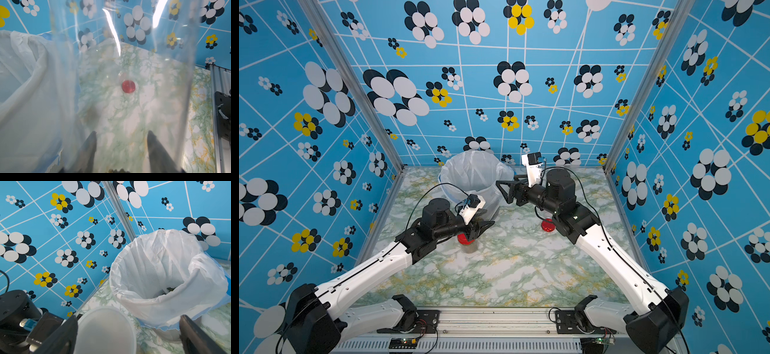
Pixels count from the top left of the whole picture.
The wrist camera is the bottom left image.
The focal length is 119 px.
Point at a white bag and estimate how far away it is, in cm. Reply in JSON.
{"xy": [132, 253], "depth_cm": 39.9}
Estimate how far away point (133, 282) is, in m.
0.406
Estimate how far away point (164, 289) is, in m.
0.495
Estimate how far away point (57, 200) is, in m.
0.576
